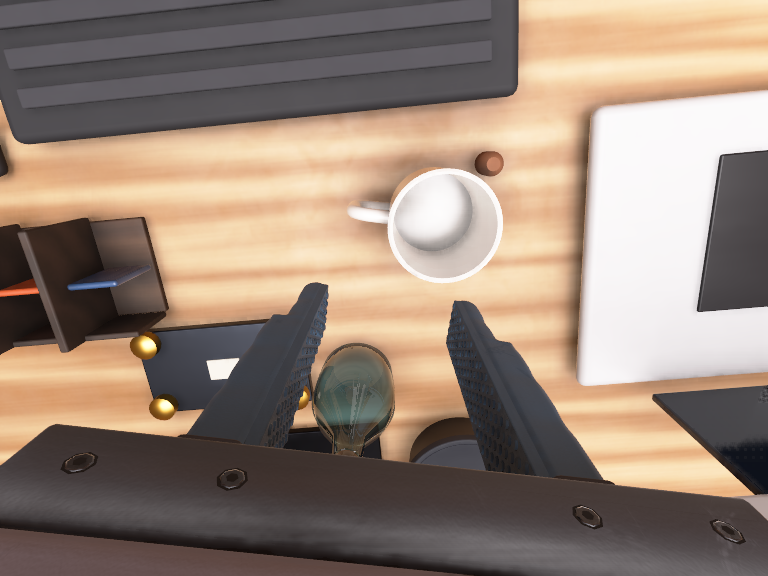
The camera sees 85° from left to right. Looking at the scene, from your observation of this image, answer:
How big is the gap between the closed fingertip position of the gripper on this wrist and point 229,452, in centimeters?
13.9

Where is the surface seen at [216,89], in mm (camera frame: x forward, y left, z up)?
(352, 141, 167)

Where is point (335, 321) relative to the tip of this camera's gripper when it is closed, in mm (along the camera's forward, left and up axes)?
(246, 55, -23)

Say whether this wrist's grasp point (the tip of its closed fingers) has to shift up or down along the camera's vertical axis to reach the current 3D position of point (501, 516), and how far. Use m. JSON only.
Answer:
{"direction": "down", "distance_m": 0.023}

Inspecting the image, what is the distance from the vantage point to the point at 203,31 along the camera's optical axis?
0.337 metres

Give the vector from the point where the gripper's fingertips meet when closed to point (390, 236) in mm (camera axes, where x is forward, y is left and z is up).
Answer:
(119, -3, 54)

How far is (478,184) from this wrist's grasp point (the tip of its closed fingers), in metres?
0.158

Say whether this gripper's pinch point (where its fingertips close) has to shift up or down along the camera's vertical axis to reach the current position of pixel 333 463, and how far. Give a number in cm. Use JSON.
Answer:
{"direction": "down", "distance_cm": 1.8}

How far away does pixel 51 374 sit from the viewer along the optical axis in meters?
0.475

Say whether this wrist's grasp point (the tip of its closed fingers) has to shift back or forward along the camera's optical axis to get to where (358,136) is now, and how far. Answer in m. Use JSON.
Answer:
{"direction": "forward", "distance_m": 0.187}

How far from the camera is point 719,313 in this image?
0.417 meters

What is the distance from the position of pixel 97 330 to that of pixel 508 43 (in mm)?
455

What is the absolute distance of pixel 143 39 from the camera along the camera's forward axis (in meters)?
0.339

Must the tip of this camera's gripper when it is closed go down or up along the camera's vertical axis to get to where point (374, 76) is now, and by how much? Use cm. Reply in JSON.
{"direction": "up", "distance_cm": 19.2}

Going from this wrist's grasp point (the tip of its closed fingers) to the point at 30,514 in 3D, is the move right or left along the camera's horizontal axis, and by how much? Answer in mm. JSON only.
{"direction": "left", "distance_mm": 50}

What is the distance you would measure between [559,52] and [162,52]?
34.0cm

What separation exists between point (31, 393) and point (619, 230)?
0.659 m

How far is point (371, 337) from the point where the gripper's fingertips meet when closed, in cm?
25.5

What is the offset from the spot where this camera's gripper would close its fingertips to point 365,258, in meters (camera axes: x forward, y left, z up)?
(0.224, 0.021, 0.044)

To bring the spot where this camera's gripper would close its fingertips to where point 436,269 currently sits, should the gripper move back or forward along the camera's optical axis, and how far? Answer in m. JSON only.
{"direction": "forward", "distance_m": 0.155}
